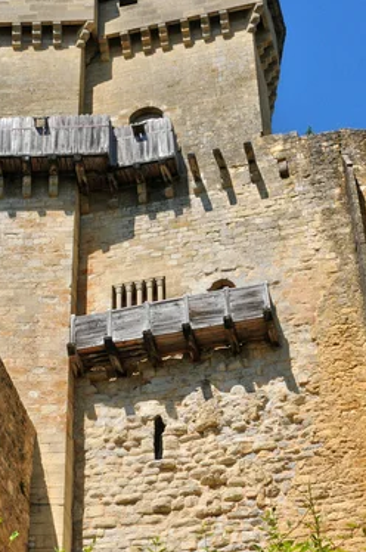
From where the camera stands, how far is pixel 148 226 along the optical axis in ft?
64.2

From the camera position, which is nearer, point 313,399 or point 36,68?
point 313,399

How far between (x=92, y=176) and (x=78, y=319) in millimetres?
2985

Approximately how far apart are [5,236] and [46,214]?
76cm

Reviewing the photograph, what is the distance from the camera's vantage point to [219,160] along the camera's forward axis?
19726mm

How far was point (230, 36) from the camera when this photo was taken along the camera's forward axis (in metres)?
22.1

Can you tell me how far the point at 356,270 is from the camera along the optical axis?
17.8 meters

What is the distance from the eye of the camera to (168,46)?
22271 millimetres

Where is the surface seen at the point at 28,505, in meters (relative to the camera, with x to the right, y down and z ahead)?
(-2.01, 2.99, 16.36)

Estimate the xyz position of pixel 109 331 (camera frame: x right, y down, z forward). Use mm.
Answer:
(-1033, 782, 17673)

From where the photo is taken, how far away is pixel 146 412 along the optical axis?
17.4 metres

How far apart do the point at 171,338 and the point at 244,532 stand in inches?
118

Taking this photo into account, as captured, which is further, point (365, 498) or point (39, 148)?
point (39, 148)

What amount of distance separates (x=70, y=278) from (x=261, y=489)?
4.56m

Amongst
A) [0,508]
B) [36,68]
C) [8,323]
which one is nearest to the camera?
[0,508]

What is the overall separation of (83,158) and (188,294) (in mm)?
3160

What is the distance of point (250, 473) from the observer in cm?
1637

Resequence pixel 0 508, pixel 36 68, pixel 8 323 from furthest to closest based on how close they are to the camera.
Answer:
pixel 36 68, pixel 8 323, pixel 0 508

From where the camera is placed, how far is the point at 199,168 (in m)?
19.9

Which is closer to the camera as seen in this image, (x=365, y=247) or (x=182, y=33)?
(x=365, y=247)

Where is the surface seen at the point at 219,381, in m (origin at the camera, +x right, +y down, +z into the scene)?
(0.50, 1.46, 17.38)

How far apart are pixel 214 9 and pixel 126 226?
16.5ft

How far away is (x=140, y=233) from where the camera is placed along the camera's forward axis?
1951 centimetres
